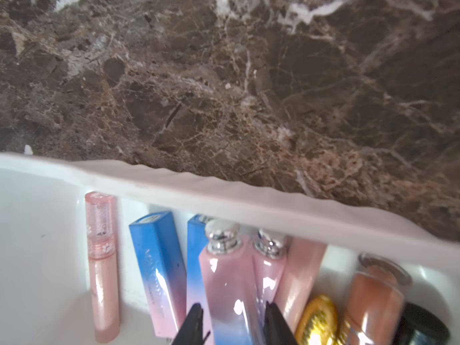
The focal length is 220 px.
Prompt: Splitting the photo down the middle, which half would be safe to throw away if the gold glitter tube at 315,331 is needed, right or left?
Response: Left

Prompt: If someone who confuses left with right were asked to point at the object on the right here, which would they point at, the pink gloss tube at 100,202 or the gold glitter tube at 315,331?
Response: The pink gloss tube

Prompt: If the goal is to get the pink gloss tube at 100,202 farther from the photo's vertical midline, should I tap its right or left side?
Response: Right

